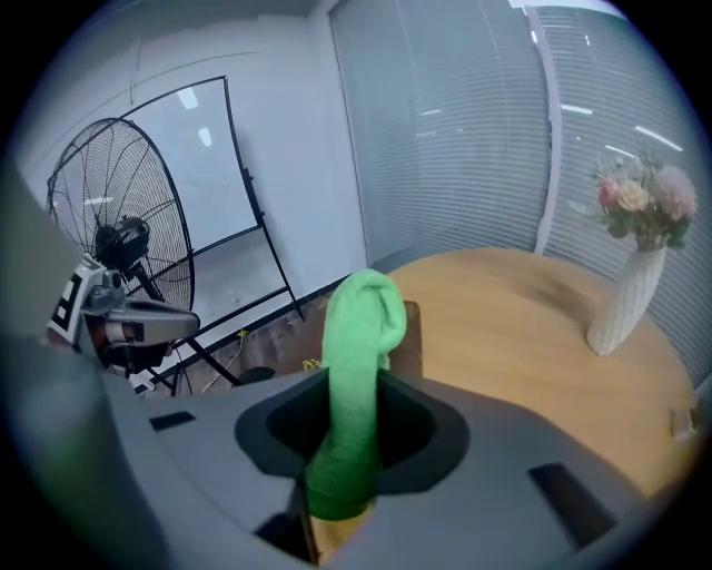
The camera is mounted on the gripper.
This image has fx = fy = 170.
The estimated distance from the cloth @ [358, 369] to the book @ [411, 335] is 12 centimeters.
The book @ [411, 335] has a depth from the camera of 19 centimeters.
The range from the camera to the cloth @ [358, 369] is 9 centimeters.
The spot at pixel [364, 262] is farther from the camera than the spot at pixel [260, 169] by 55 centimeters.
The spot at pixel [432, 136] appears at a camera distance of 57 centimeters.
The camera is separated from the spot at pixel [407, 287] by 34 centimeters.
